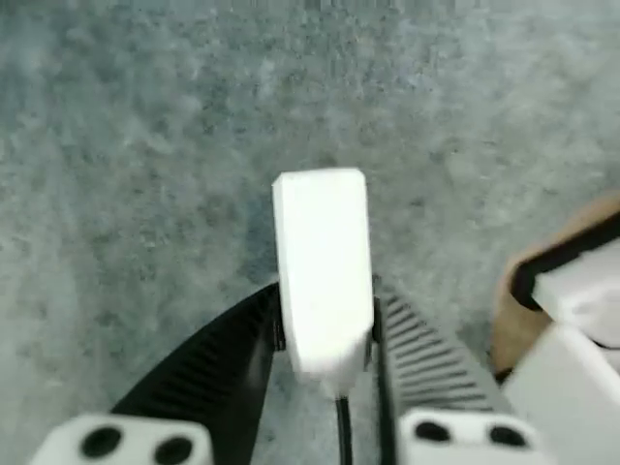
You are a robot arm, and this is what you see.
Operator: At what distance from the camera does the spot at pixel (591,202) appear? (in centimeters) Digits only.
Robot: 14
Operator: Between the spot at pixel (217,312) and the white block at (320,242), how far is it? (in centimeters) Digits only.
Robot: 6
Operator: Looking at this photo, what's the depth of the spot at pixel (45,152)? (in centimeters) Digits only.
Robot: 12
Operator: From the camera, how far is the white block at (320,242)? (in centimeters) Digits only.
Robot: 11
